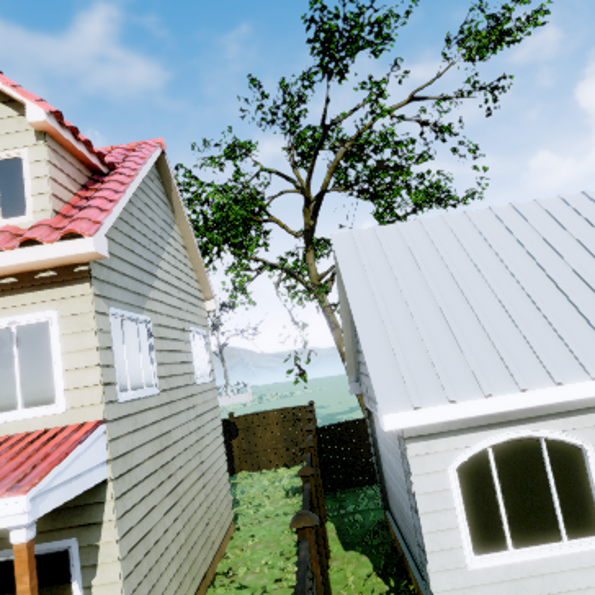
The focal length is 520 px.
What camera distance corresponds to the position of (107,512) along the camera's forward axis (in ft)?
22.8

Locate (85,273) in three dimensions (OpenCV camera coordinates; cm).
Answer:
(-296, -34, 732)

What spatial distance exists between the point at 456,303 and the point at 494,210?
3109mm

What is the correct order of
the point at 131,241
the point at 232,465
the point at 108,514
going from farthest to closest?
the point at 232,465, the point at 131,241, the point at 108,514

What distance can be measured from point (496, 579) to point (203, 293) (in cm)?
1047

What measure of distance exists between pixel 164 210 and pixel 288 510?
9377 mm

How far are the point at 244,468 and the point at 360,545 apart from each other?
1105 cm

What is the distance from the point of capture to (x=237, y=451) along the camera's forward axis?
22.2 meters

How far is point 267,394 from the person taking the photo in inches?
3148

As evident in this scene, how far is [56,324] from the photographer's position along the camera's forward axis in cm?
725

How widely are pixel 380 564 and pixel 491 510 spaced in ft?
14.1

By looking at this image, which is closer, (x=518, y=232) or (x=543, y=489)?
(x=543, y=489)

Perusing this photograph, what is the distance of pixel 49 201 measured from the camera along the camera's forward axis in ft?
24.4

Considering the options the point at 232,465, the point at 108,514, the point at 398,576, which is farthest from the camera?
the point at 232,465

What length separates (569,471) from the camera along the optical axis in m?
7.25

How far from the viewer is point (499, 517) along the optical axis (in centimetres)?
722

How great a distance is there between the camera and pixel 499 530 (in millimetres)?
7203

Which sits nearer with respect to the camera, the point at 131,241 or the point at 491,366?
the point at 491,366

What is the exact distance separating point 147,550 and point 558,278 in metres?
7.64

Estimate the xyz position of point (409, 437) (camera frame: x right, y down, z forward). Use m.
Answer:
(1.55, 1.93, 7.33)

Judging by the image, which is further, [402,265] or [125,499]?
[402,265]

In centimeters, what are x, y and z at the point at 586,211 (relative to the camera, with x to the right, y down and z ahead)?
(562, -168, 1008)

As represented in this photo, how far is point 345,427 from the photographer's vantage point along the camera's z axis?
1706 centimetres
